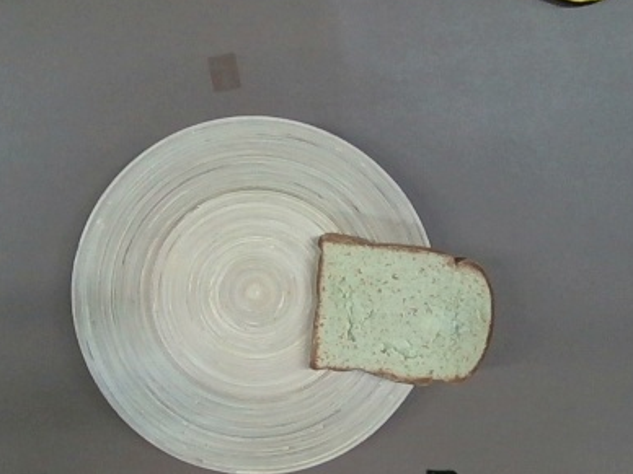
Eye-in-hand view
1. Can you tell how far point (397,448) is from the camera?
About 58.1 centimeters.
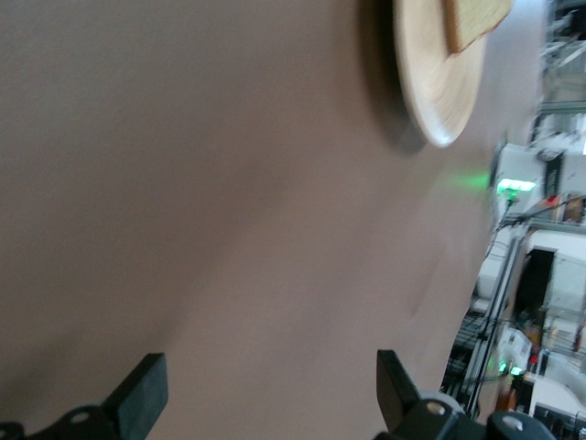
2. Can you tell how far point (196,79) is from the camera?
About 22.6 centimeters.
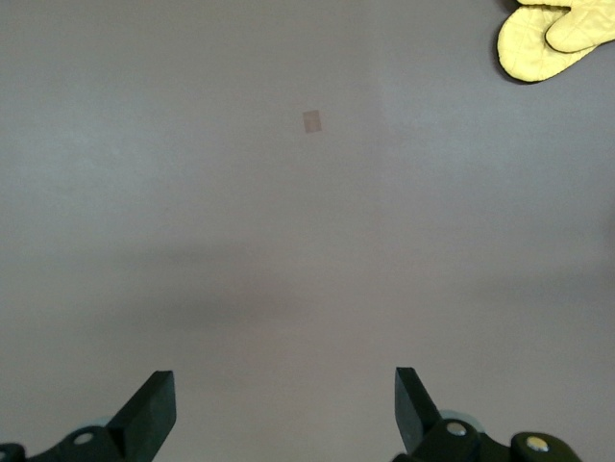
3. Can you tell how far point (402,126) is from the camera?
About 52.6 centimeters.
